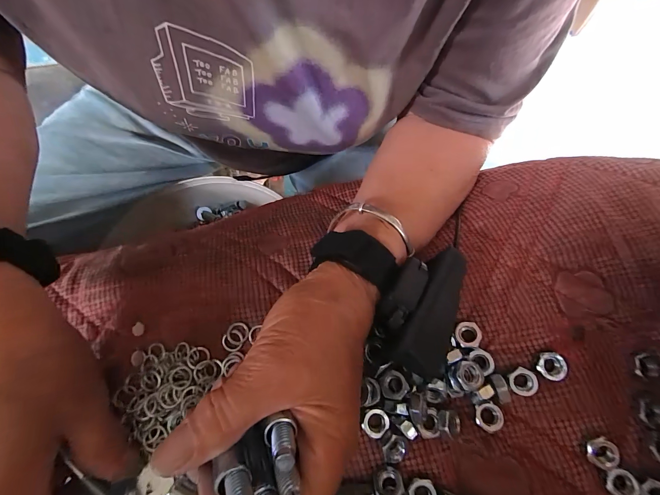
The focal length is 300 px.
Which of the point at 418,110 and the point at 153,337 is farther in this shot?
the point at 418,110

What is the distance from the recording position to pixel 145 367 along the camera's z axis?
0.665 ft

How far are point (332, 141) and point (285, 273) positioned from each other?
0.115 m

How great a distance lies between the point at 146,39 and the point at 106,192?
0.747 ft

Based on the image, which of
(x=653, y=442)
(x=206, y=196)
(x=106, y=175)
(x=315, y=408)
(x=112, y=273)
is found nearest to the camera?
(x=315, y=408)

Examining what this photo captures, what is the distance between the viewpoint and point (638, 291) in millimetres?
202

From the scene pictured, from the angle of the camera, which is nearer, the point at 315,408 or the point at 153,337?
the point at 315,408

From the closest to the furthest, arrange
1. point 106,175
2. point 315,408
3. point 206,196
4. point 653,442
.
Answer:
point 315,408
point 653,442
point 106,175
point 206,196

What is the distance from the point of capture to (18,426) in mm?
130

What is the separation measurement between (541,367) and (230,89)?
0.892 ft

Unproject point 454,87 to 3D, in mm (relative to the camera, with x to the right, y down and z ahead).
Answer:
(93, -119, 226)

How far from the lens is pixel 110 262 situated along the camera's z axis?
234 mm

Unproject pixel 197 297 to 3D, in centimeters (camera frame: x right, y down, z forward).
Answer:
(-9.4, 3.5, 21.3)

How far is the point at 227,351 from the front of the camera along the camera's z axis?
0.201 metres

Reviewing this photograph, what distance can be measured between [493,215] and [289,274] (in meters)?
0.159

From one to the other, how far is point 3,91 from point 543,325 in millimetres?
390

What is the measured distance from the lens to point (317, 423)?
125 mm

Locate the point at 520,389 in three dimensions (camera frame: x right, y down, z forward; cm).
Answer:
(11.7, 8.7, 18.6)

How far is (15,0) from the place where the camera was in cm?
16.7

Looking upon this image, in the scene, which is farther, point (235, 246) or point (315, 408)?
point (235, 246)

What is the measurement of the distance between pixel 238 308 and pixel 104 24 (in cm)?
18.6

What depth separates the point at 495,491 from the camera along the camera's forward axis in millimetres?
177

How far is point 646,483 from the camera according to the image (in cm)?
16.6
